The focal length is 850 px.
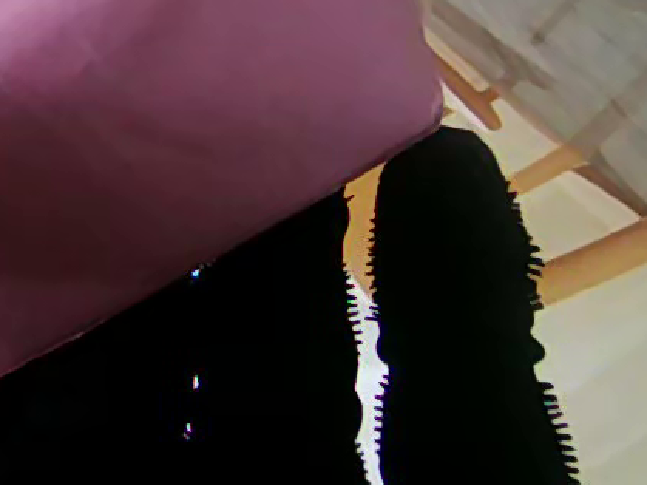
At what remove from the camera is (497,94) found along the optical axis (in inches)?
19.55

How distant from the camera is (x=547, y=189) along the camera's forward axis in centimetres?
47.0

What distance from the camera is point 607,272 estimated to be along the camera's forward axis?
17.55 inches

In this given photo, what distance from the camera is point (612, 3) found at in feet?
0.99

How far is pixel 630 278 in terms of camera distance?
0.44 meters

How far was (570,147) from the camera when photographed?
470 millimetres

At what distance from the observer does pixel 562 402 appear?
1.368 ft
